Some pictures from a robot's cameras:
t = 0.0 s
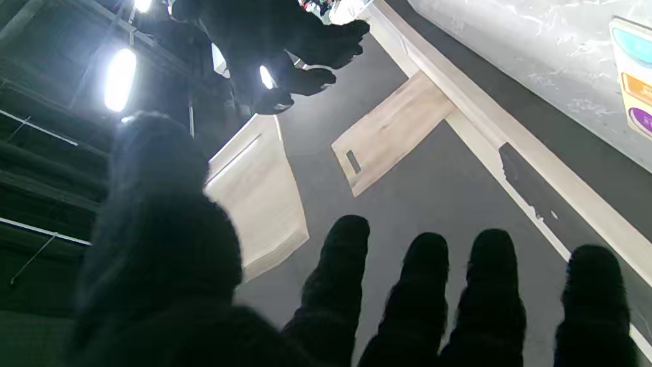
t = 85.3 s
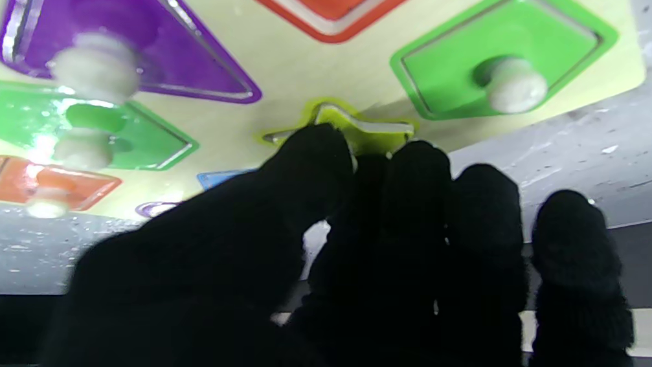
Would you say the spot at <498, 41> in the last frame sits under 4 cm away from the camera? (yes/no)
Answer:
No
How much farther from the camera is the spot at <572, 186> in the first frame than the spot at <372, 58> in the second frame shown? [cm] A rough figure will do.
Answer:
42 cm
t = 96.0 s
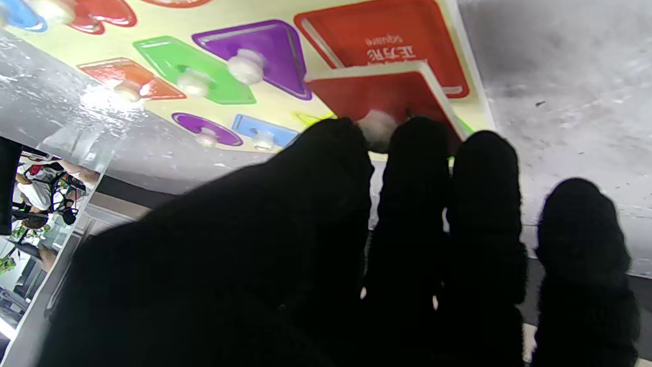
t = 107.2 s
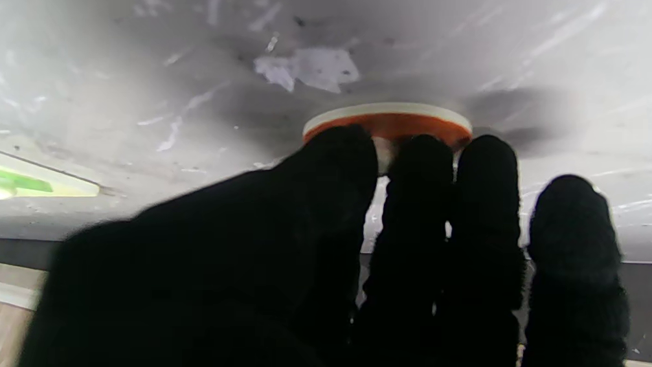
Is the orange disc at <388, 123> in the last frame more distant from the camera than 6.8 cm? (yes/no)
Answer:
Yes
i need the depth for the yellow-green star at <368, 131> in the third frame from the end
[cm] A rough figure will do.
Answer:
11 cm
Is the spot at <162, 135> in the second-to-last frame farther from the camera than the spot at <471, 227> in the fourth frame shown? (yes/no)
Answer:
Yes
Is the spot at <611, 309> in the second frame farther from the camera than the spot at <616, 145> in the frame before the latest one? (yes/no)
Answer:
No
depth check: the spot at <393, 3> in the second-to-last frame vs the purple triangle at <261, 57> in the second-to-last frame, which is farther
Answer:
The purple triangle at <261, 57> in the second-to-last frame
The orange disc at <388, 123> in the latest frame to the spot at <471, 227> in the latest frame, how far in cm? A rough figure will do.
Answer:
4 cm
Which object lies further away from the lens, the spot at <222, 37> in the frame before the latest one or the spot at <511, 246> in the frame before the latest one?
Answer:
The spot at <222, 37> in the frame before the latest one
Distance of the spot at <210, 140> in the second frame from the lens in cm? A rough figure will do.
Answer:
12 cm
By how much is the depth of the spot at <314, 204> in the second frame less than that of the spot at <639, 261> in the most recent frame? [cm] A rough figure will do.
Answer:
20 cm
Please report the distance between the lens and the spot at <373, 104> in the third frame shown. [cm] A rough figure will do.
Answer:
11 cm
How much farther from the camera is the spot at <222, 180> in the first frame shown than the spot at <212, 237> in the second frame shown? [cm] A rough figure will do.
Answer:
127 cm
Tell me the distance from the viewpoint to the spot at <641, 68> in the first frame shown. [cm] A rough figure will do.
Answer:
29 cm
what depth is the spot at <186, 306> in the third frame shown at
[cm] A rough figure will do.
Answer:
6 cm
